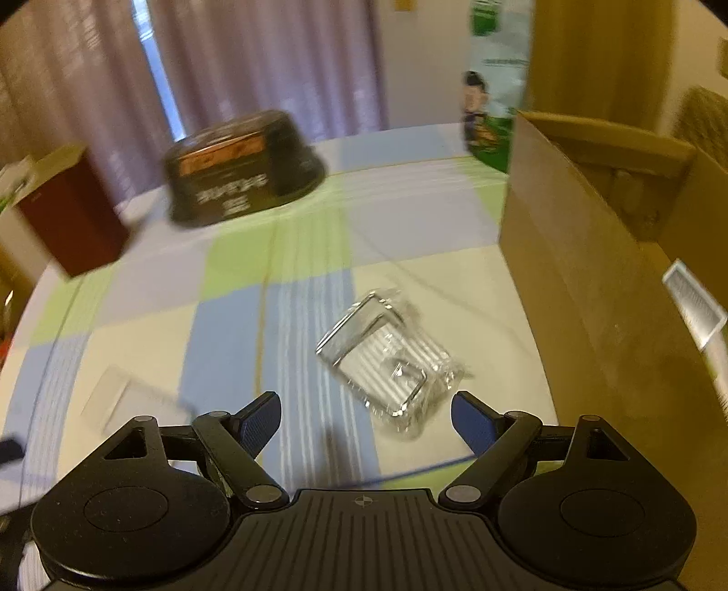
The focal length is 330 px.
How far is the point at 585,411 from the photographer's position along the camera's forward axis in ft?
0.47

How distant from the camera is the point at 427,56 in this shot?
2.544 feet

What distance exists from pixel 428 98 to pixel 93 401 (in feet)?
3.63

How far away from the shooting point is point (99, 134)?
93.6cm

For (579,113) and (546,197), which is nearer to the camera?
(546,197)

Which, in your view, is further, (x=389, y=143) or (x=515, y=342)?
(x=389, y=143)

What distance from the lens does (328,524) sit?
47 mm

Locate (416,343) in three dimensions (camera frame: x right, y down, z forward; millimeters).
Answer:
(36, 20, 229)

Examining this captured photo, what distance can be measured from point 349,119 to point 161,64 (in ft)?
2.61

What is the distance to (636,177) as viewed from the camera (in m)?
0.20

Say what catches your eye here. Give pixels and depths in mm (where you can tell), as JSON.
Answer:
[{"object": "open cardboard box", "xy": [592, 273], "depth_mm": 132}, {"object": "lid", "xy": [130, 403], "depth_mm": 226}, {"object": "crumpled clear plastic package", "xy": [392, 359]}]

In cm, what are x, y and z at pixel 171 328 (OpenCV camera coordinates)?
(-17.1, 1.3, 26.9)

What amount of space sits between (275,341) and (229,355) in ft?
0.13

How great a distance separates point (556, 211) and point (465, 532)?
174 millimetres

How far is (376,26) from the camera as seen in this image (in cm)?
86.3

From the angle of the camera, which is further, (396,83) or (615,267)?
(396,83)

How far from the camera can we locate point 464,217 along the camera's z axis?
31.5cm

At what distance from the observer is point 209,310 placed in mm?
277
